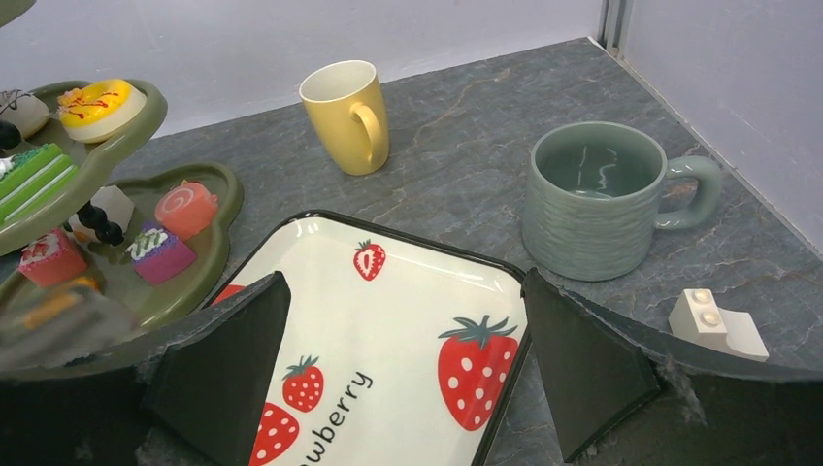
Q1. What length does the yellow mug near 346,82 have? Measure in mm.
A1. Looks like 118 millimetres.

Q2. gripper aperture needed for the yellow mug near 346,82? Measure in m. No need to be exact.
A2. Around 0.07 metres, I'd say.

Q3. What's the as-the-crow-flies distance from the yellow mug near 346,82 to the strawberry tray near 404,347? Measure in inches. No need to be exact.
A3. Looks like 11 inches.

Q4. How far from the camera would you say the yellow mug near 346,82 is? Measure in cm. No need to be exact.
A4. I'd estimate 44 centimetres.

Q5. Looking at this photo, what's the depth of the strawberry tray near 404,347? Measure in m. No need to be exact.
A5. The camera is 0.32 metres from the strawberry tray near 404,347.

